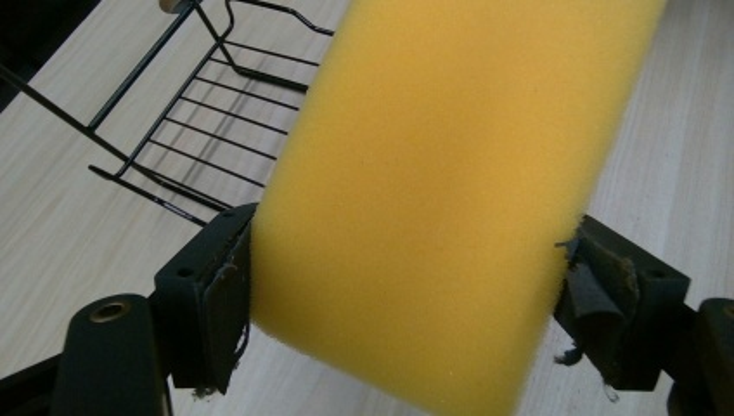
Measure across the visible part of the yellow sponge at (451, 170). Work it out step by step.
Physical size ≈ 6.5 cm
Endpoints: (302, 116), (578, 217)
Apparent size = √((578 − 302)² + (217 − 116)²) = 294 px
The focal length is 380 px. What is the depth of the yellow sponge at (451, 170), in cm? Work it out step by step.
Depth = focal length × physical size / apparent size = 380 × 6.5 / 294 = 8.4 cm
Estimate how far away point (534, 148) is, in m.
0.076
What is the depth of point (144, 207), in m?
0.262
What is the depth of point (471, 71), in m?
0.078
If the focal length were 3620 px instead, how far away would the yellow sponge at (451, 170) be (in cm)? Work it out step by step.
Depth = focal length × physical size / apparent size = 3620 × 6.5 / 294 = 80.0 cm
